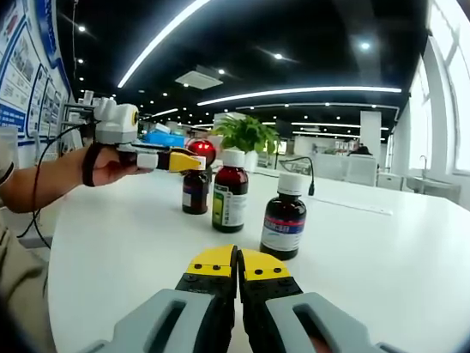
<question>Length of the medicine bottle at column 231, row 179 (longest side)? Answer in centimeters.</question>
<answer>11.8cm.</answer>
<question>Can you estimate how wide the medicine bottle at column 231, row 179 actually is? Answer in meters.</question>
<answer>0.046m.</answer>
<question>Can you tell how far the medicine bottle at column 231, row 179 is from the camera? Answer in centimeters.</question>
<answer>24.1cm.</answer>
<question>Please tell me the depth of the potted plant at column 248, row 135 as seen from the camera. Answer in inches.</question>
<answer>37.6in.</answer>
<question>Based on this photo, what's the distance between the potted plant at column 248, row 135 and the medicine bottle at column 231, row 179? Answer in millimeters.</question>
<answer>731mm.</answer>
